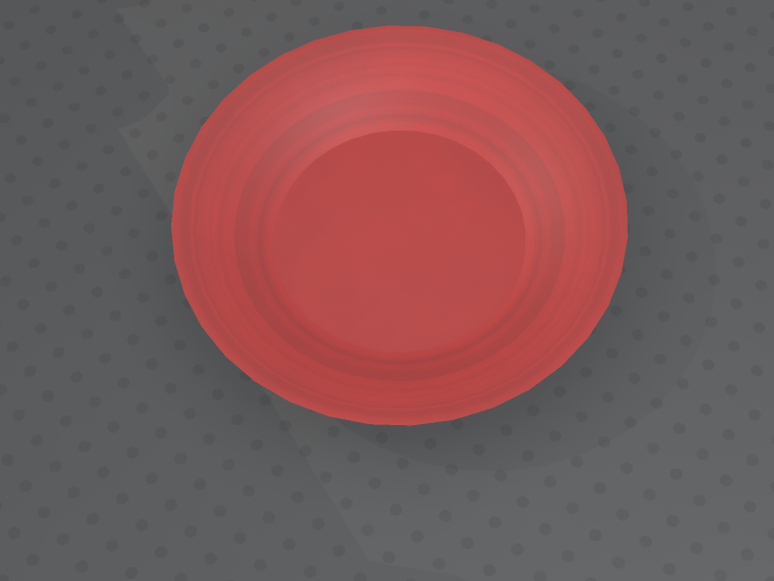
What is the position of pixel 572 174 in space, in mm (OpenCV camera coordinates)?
(74, -46, 709)

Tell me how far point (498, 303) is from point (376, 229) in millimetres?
59

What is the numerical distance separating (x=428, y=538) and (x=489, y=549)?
0.075ft

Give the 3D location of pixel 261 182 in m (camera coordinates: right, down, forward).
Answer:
(-0.051, -0.044, 0.718)

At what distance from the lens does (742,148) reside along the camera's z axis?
73.1 cm

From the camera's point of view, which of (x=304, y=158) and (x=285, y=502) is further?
(x=304, y=158)

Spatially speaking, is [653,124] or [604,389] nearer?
[604,389]

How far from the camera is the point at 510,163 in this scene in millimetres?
722

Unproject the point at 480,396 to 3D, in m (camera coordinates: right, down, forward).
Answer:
(0.035, 0.040, 0.660)

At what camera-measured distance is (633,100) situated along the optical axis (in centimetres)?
74.3

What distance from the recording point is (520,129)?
72.3cm

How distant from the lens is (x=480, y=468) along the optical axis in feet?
2.198

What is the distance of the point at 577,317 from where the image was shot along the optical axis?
67.5 cm

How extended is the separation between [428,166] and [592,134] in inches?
2.71

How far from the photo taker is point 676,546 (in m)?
0.655

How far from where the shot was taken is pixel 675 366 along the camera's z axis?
2.255 ft

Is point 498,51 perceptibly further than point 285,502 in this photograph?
Yes

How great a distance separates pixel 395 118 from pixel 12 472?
0.695 feet

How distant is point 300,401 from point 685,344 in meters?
0.154

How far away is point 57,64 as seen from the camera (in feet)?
2.480

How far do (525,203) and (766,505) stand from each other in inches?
6.06
